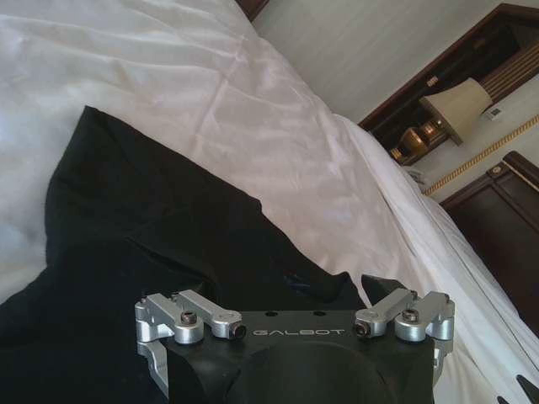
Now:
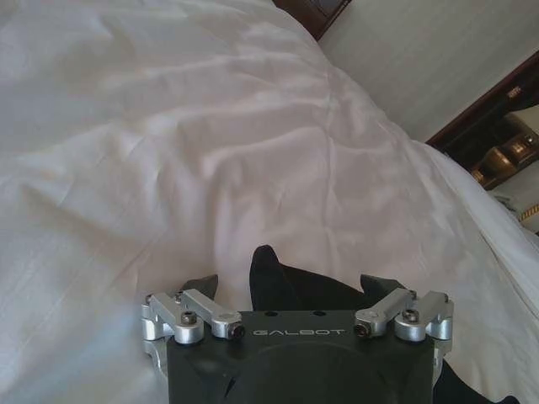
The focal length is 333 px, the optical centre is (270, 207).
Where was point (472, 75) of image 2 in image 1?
[398, 63]
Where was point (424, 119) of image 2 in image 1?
[356, 102]
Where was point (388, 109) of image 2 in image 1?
[323, 91]
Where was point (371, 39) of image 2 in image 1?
[308, 21]
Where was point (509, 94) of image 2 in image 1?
[428, 83]
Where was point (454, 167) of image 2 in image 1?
[366, 138]
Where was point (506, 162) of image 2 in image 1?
[420, 141]
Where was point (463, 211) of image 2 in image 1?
[363, 169]
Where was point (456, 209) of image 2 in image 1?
[353, 165]
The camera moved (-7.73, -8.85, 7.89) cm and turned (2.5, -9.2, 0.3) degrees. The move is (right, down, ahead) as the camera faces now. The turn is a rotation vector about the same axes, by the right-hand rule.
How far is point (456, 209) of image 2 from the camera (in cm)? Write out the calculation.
Same point in image 1: (353, 165)
Lens distortion: small
Corrected for the turn = (353, 165) rotated by (-2.5, 9.2, -0.3) degrees = (412, 177)
Parallax in x = 412 - 456 = -44 px
Pixels from centre = 412 - 270 = 142 px
Depth = (focal length * move right - pixels from centre * move ahead) / parallax = (333 * (-7.73) - 142 * 7.89) / (-44) = (-2574.09 - 1120.38) / (-44) = -3694.47 / (-44) = 84.0 cm
